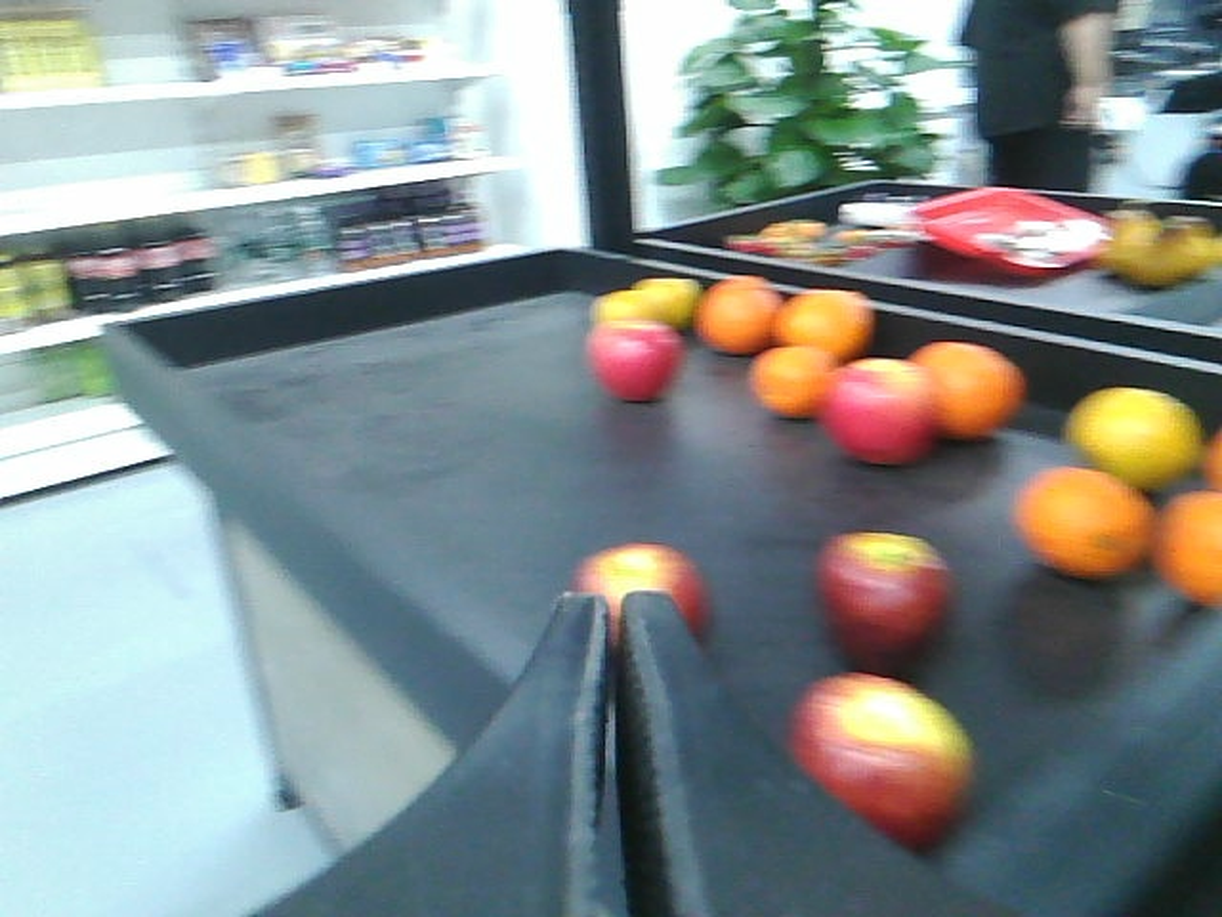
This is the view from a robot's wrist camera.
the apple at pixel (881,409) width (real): 0.094m
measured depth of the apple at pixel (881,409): 0.818m
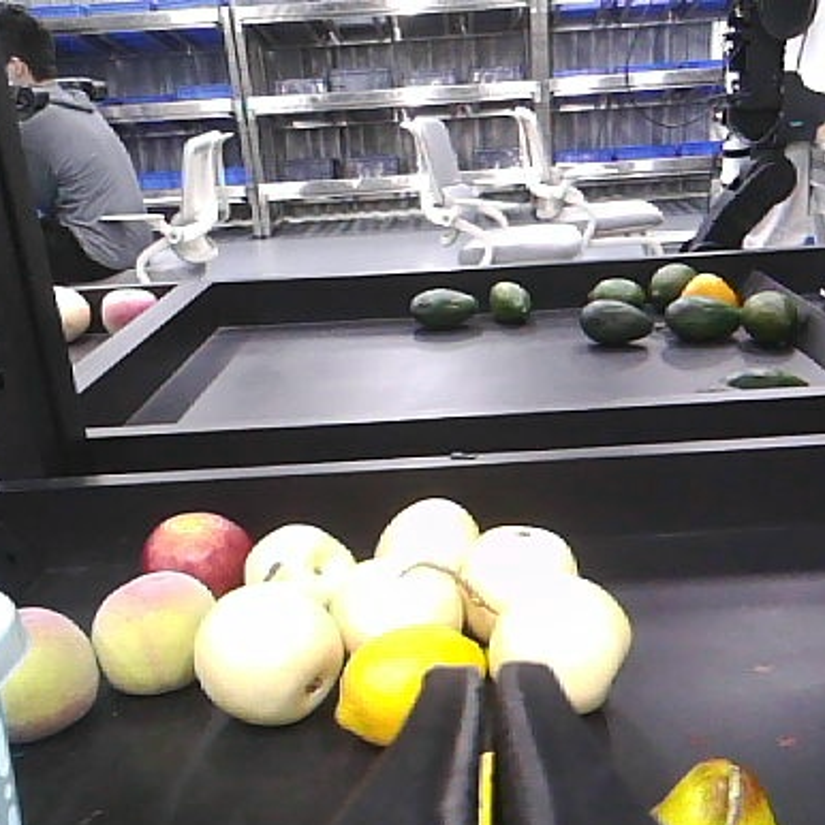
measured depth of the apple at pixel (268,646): 0.604m
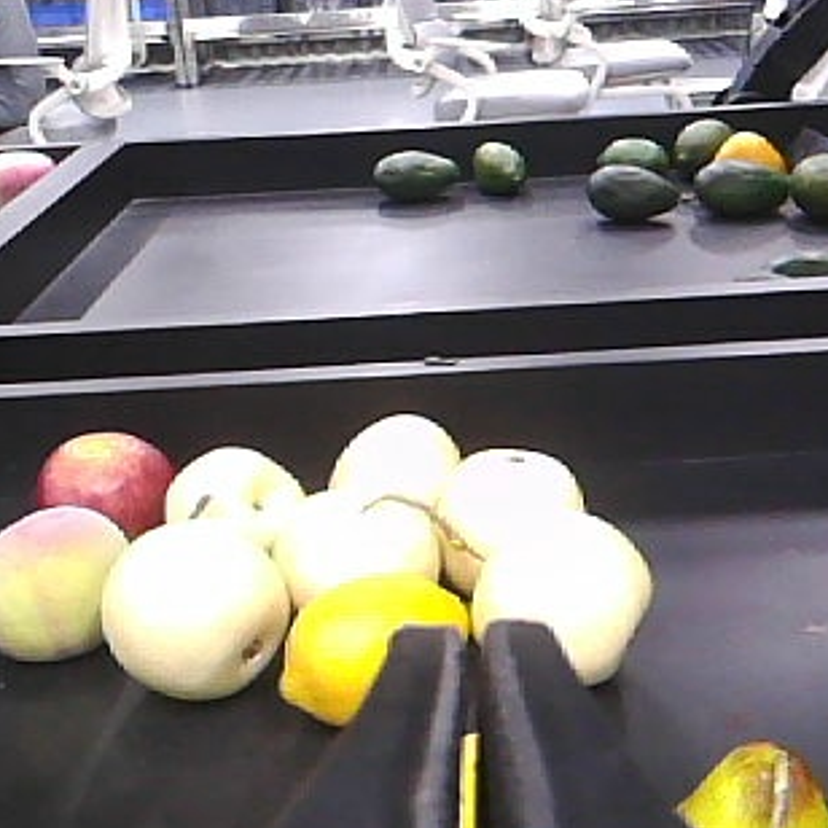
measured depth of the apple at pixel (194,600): 0.604m
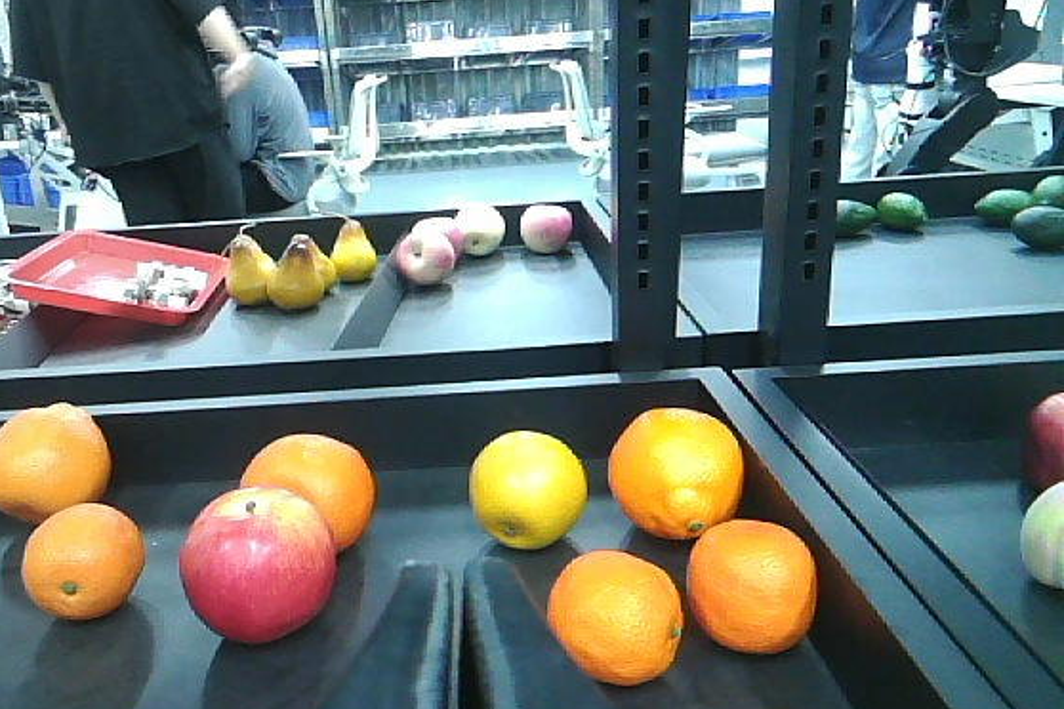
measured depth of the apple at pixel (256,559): 0.557m
